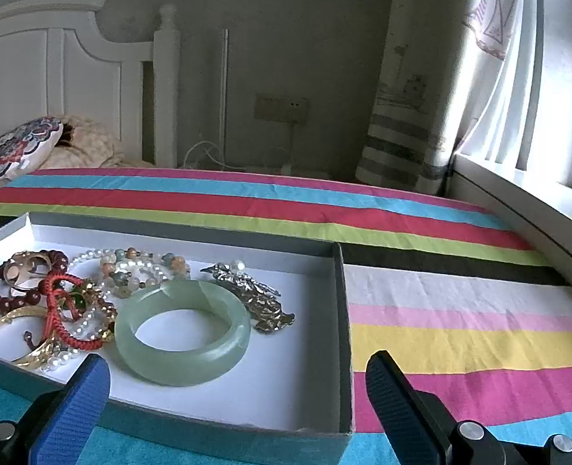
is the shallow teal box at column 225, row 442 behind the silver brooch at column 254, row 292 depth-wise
No

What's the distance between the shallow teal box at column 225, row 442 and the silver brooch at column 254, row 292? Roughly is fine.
5 inches

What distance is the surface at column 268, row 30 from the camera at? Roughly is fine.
40 inches

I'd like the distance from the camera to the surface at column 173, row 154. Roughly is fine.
46 inches

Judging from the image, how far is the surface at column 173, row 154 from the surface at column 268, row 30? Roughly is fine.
21 inches

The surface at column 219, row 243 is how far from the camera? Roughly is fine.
11 inches

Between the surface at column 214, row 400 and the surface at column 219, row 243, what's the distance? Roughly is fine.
6 inches

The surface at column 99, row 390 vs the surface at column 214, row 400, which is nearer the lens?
The surface at column 99, row 390

